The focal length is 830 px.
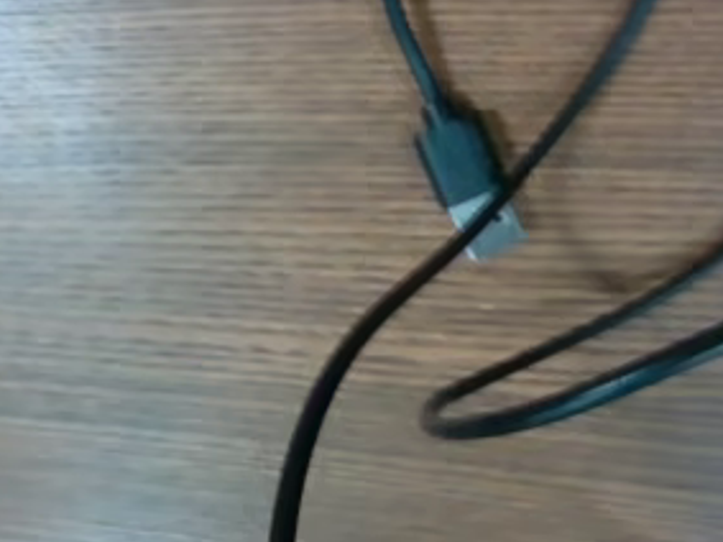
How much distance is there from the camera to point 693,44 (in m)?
0.174

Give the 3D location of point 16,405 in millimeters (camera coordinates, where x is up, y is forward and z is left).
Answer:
(-36, 216, 94)

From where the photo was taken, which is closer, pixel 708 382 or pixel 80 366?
pixel 708 382

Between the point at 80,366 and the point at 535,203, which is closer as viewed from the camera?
the point at 535,203

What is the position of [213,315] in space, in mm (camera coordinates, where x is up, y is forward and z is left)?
(-11, 201, 37)

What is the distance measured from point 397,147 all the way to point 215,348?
0.217 feet

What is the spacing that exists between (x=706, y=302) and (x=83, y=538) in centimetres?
17.0

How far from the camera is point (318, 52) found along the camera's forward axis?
18.4cm

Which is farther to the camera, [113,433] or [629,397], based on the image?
[113,433]

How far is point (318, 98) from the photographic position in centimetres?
18.6

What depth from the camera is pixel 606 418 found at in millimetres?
194

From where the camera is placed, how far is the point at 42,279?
8.11 inches

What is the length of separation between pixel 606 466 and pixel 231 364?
0.092m

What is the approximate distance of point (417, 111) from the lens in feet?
0.604

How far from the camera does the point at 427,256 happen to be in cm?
19.1

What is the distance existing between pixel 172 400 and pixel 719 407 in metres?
0.129

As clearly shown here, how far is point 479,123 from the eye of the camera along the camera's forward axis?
0.600 ft

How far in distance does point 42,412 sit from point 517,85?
145 mm

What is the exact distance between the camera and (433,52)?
0.594ft

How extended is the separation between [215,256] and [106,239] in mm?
29

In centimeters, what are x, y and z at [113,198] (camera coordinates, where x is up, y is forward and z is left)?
(1.8, 19.8, 6.1)
